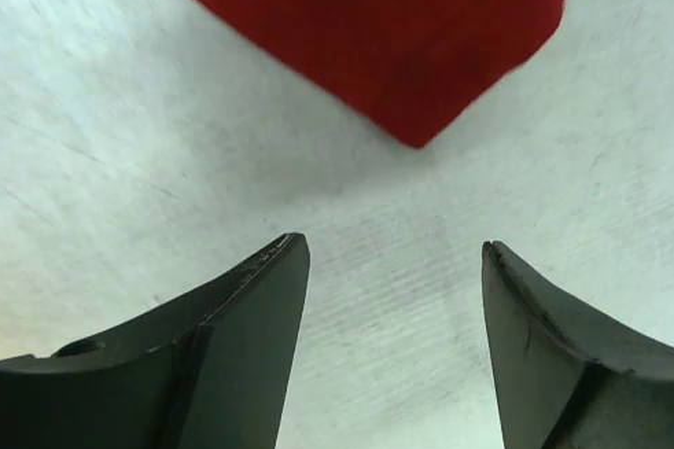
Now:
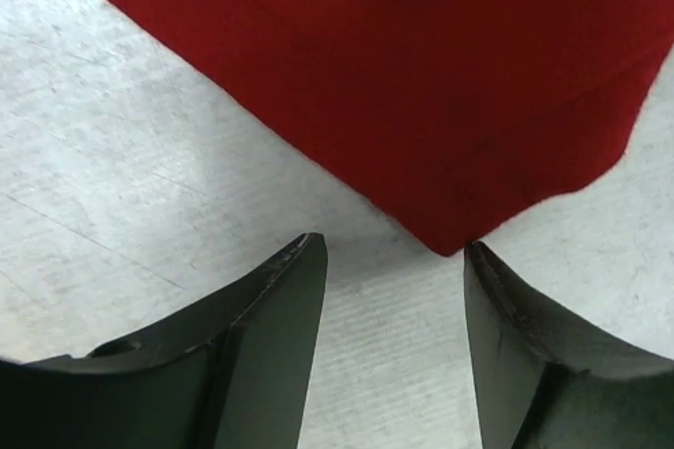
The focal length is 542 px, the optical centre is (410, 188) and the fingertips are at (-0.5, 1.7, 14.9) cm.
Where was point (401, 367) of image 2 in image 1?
[387, 263]
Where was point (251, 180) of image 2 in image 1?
[231, 89]
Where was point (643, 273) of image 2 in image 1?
[602, 161]
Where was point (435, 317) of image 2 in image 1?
[414, 213]
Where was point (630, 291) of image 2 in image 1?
[592, 179]
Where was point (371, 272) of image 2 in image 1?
[350, 172]
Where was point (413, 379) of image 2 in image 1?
[399, 275]
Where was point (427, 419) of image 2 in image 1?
[416, 312]
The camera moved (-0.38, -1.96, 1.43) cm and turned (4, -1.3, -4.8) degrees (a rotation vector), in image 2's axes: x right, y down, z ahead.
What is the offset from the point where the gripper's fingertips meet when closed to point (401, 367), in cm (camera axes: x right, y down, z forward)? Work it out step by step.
In image 1: (387, 263)
Lens distortion: small
Without the rotation = (387, 263) rotated by (-4, 1.3, 4.8) degrees = (391, 300)
Parallax in y = 300 − 367 = -67 px
Pixels from centre = 300 − 188 = 112 px
Depth = (focal length × move down − pixels from centre × move ahead) ÷ parallax = (542 × (-1.96) − 112 × 1.43) ÷ (-67) = (-1062.32 − 160.16) ÷ (-67) = -1222.48 ÷ (-67) = 18.2 cm
Right of the camera = (x − centre x) × depth ÷ focal length = (401 − 410) × 18.2 ÷ 542 = -0.3 cm
Down from the camera = (y − centre y) × depth ÷ focal length = (367 − 188) × 18.2 ÷ 542 = 6.0 cm
From the fingertips = (right, down, depth) − fingertips = (-0.3, 6.0, 18.2) − (-0.5, 1.7, 14.9) = (0.2, 4.3, 3.3) cm
Between the fingers? no
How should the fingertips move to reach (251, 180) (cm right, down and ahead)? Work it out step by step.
In image 1: (231, 89)
Lens distortion: small
Without the rotation = (231, 89) rotated by (-4, 1.3, 4.8) degrees = (254, 114)
Parallax in y = 114 − 180 = -66 px
Pixels from centre = 114 − 188 = -74 px
Depth = (focal length × move down − pixels from centre × move ahead) ÷ parallax = (542 × (-1.96) − (-74) × 1.43) ÷ (-66) = (-1062.32 − (-105.82)) ÷ (-66) = -956.5 ÷ (-66) = 14.5 cm
Right of the camera = (x − centre x) × depth ÷ focal length = (251 − 410) × 14.5 ÷ 542 = -4.3 cm
Down from the camera = (y − centre y) × depth ÷ focal length = (180 − 188) × 14.5 ÷ 542 = -0.2 cm
From the fingertips = (right, down, depth) − fingertips = (-4.3, -0.2, 14.5) − (-0.5, 1.7, 14.9) = (-3.8, -1.9, -0.4) cm
Between the fingers? maybe
